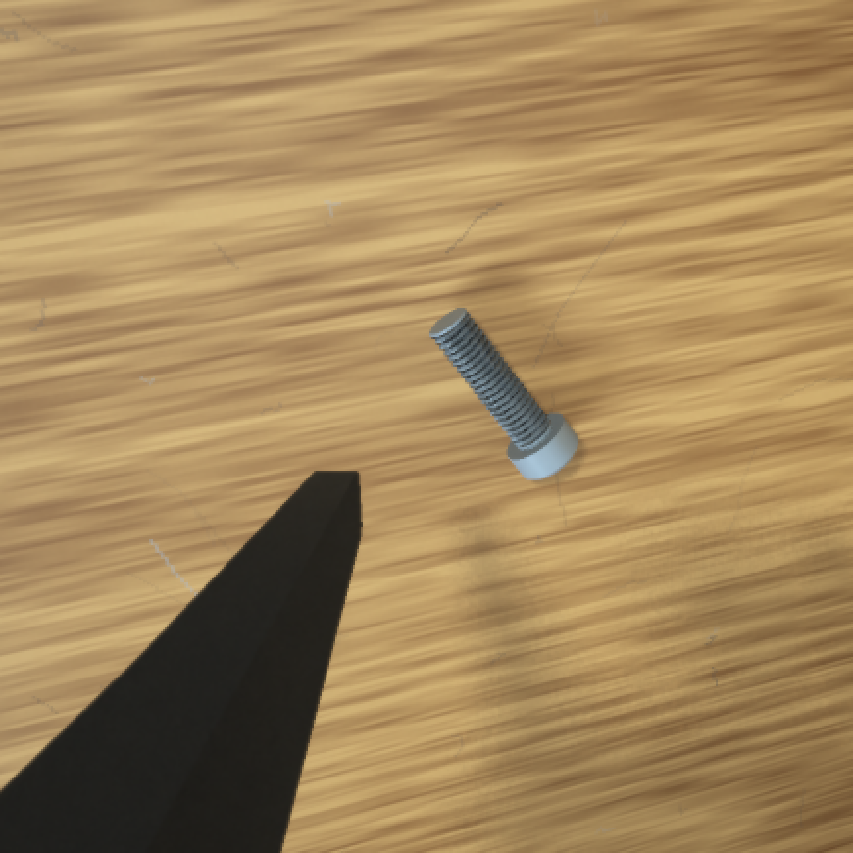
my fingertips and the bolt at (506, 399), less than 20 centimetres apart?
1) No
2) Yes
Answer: 2
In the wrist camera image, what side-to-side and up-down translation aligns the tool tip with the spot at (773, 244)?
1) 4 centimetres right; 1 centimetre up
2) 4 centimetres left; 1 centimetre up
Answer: 1
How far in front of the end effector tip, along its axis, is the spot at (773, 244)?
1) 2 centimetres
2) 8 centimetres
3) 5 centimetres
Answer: 2
